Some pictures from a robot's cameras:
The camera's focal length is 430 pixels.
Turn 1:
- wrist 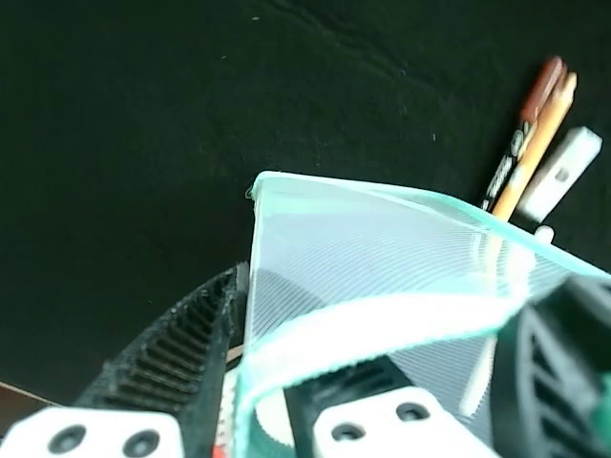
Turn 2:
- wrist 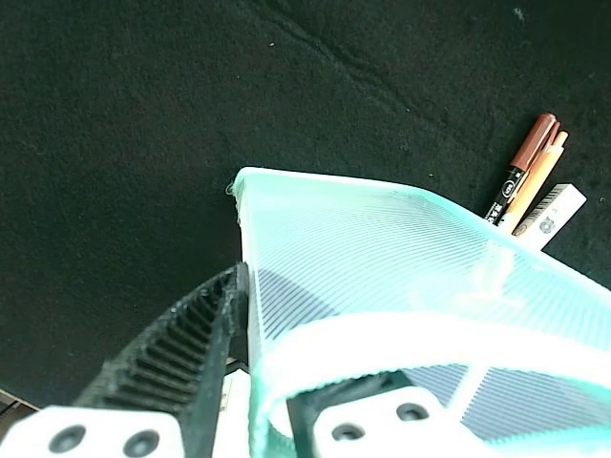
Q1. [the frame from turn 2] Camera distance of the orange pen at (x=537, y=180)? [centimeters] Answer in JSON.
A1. {"answer_cm": 26.7}

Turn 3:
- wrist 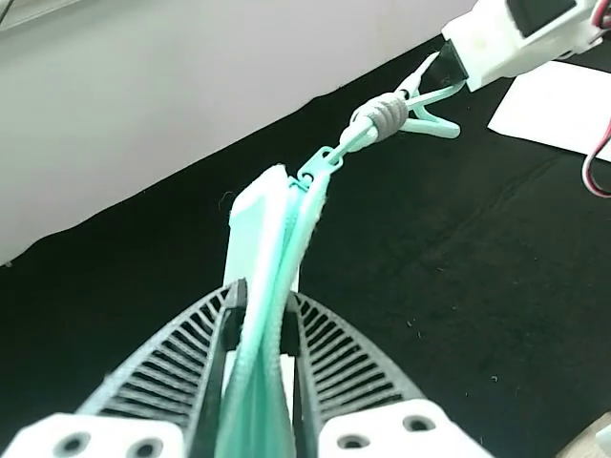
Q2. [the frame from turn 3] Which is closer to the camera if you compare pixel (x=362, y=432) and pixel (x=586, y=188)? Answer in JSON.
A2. {"answer": "pixel (x=362, y=432)"}

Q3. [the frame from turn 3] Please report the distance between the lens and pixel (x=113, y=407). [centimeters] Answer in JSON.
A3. {"answer_cm": 8.2}

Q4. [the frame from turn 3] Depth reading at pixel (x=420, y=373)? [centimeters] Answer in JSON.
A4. {"answer_cm": 44.5}

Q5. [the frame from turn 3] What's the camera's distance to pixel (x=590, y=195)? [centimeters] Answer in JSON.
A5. {"answer_cm": 58.5}

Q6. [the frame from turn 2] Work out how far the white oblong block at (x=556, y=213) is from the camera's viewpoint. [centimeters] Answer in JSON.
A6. {"answer_cm": 27.0}

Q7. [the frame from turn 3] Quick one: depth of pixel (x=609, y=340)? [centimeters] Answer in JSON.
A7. {"answer_cm": 42.0}

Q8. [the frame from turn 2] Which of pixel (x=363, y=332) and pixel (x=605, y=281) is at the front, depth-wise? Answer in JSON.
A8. {"answer": "pixel (x=363, y=332)"}

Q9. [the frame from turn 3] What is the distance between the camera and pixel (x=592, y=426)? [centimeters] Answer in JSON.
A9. {"answer_cm": 36.7}

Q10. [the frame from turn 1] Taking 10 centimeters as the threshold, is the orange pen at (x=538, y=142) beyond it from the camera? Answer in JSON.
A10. {"answer": true}

